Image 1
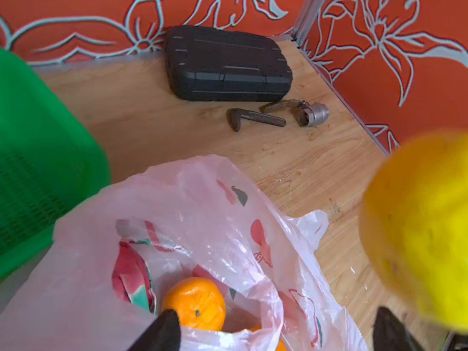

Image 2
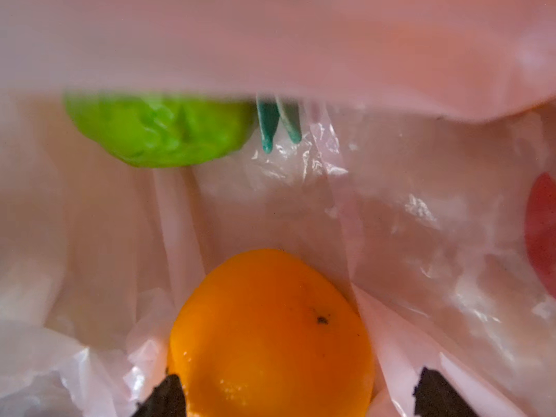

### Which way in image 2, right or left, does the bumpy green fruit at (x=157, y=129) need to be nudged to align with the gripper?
Right

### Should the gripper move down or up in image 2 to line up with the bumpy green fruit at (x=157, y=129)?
Up

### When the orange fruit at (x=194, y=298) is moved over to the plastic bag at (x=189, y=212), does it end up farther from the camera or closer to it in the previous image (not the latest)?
Closer

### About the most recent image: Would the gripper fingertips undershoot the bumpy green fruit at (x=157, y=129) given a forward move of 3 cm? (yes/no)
Yes

